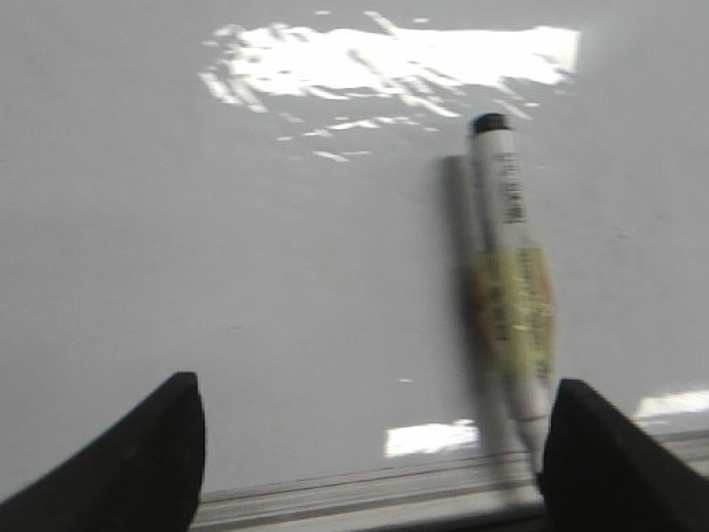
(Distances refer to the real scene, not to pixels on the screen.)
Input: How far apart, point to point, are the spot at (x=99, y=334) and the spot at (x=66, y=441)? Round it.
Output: 3 cm
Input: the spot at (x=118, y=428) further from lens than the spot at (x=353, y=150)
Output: no
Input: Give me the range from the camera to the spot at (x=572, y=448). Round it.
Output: 10 cm
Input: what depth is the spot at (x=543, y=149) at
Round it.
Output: 27 cm
